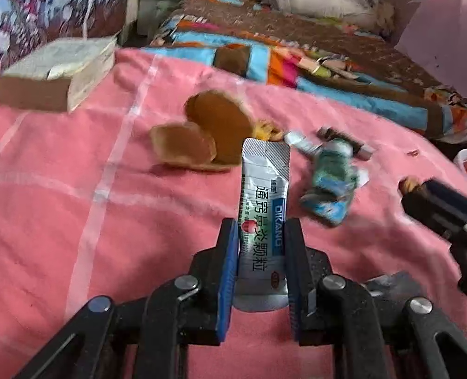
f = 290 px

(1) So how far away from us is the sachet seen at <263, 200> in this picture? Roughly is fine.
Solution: 0.12 metres from the camera.
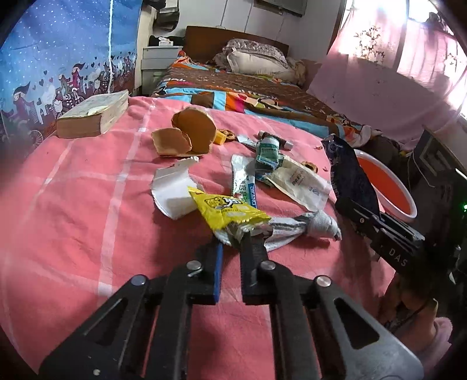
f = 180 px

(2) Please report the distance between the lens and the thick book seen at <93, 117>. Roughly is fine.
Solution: I'd say 0.17 metres.
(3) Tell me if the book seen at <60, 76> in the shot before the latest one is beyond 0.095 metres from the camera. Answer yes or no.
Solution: Yes.
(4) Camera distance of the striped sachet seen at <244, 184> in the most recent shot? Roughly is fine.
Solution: 0.16 metres, roughly.
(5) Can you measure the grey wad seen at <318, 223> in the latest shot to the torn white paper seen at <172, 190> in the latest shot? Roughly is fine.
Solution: Roughly 0.12 metres in a straight line.
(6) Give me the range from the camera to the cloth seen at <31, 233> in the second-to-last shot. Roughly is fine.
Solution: Depth: 0.12 metres.
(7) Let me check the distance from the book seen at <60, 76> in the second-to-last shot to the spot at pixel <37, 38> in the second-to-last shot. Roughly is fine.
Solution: I get 0.72 metres.
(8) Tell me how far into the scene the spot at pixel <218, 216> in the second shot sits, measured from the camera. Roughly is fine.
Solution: Somewhere near 0.11 metres.
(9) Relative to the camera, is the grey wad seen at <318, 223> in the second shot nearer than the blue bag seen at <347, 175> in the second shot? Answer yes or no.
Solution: Yes.
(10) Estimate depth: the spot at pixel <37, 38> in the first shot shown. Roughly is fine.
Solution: Maybe 0.63 metres.
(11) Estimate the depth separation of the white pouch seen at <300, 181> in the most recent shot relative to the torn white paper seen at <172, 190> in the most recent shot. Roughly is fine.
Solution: My estimate is 0.04 metres.
